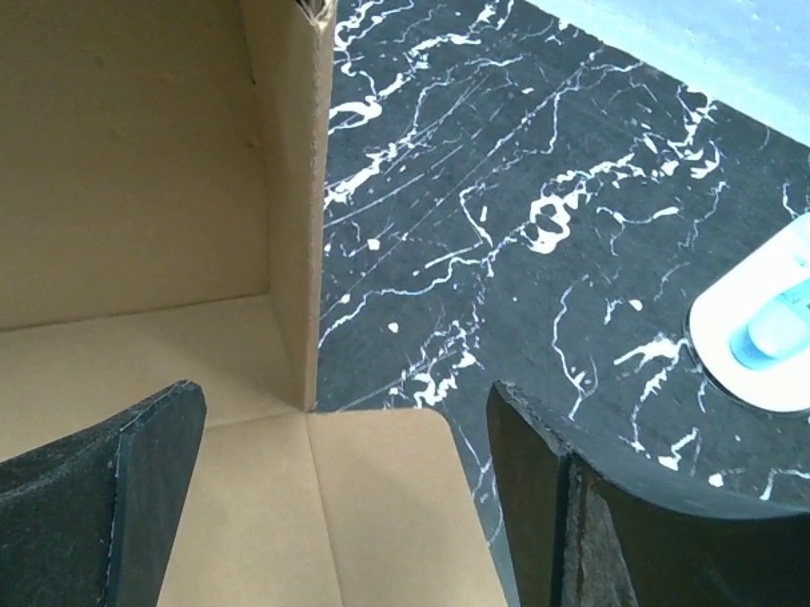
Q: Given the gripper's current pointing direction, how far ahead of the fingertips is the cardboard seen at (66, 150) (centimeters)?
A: 7.2
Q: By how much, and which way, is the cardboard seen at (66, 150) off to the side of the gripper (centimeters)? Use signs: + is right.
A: -8.5
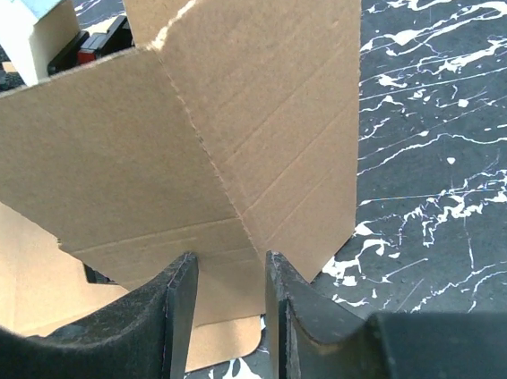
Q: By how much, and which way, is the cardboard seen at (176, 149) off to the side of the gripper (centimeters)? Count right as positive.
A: -1.1
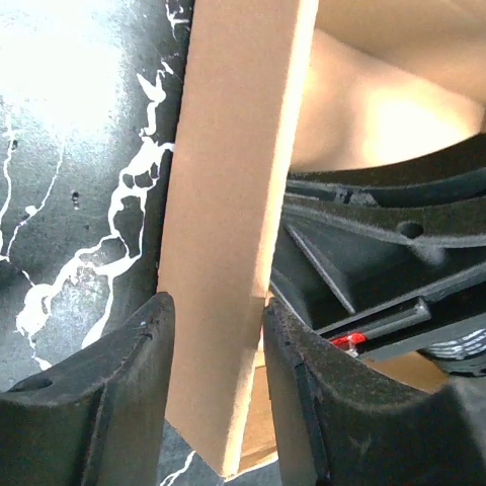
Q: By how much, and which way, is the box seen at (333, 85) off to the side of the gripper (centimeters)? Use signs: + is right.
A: 5.9
